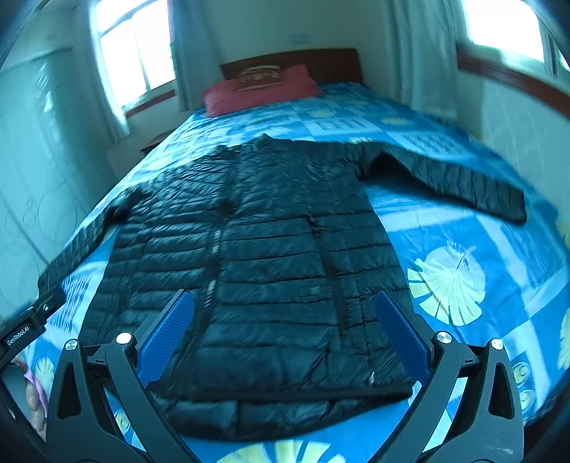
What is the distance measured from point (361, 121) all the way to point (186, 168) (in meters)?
0.656

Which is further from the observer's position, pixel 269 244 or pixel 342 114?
pixel 342 114

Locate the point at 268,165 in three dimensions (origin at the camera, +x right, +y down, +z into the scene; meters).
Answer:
(-0.041, -0.157, 0.517)

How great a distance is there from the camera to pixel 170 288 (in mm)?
276

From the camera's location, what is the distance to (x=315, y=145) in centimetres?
56.8

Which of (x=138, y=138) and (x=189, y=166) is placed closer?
(x=189, y=166)

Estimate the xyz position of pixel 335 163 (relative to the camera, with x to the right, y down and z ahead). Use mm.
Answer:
(113, -153, 475)

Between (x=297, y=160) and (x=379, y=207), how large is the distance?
0.242 meters

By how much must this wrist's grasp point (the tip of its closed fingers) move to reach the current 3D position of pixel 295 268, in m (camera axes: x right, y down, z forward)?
(0.011, 0.013, 0.156)

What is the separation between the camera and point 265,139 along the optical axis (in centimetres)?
63.7

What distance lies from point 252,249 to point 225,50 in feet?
6.420

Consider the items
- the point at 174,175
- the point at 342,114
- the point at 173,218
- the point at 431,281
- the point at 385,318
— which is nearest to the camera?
the point at 385,318

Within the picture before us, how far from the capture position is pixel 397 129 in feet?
2.144

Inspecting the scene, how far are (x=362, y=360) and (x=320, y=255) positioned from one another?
15.2 centimetres

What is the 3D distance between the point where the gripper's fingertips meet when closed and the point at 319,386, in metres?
0.114

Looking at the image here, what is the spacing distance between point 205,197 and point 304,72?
1.529m

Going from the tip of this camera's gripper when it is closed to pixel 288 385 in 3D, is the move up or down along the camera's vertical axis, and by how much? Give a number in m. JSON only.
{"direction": "down", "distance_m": 0.106}

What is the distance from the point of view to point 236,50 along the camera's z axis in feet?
4.517

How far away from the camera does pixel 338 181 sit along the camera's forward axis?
1.365ft

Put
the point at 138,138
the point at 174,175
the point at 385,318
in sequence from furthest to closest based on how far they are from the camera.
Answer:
the point at 138,138 > the point at 174,175 > the point at 385,318

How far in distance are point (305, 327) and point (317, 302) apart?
1.44 inches

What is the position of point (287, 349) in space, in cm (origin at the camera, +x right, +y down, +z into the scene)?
(0.2, 11.9, 19.6)

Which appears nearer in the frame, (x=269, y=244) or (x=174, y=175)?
(x=269, y=244)

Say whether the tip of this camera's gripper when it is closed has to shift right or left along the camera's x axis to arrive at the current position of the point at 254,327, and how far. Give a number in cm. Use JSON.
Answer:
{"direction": "left", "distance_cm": 3.5}

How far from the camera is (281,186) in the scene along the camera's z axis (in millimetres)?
436

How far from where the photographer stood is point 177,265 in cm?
30.7

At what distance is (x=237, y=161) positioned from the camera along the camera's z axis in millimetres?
568
